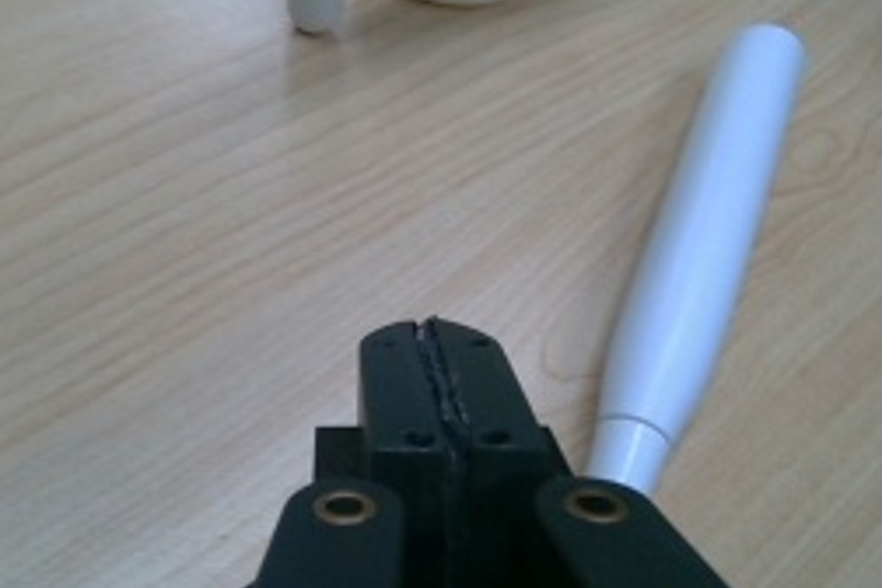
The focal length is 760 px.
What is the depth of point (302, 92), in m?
0.223
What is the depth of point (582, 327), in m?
0.191
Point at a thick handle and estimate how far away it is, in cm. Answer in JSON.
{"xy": [705, 257], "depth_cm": 18.0}
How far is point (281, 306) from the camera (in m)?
0.184
